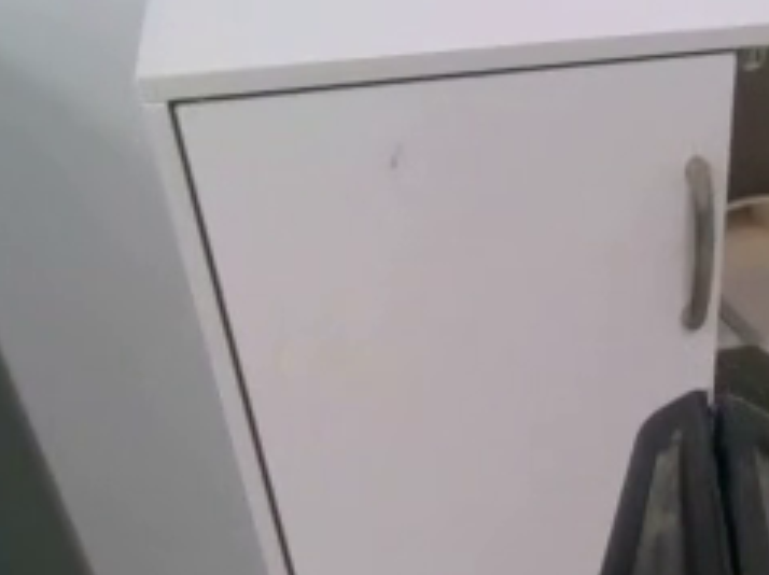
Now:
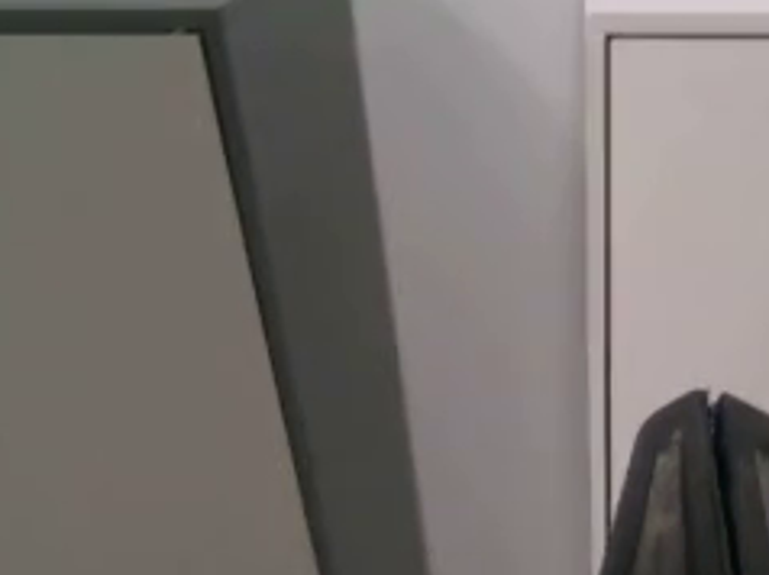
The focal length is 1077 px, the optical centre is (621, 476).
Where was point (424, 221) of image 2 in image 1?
[44, 308]
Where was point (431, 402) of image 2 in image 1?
[101, 505]
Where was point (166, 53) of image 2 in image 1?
out of view
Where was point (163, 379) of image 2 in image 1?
out of view
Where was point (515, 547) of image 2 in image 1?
out of view
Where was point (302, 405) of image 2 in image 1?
out of view
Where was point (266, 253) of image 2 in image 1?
out of view
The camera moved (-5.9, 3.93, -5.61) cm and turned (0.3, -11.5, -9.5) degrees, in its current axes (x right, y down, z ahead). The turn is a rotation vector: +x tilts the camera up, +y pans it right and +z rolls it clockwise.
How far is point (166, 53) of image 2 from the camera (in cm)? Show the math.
Same point in image 1: out of view, so can't triangulate
Depth ≈ 48.0 cm
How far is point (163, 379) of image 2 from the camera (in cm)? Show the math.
Same point in image 1: out of view, so can't triangulate
Depth ≈ 59.3 cm
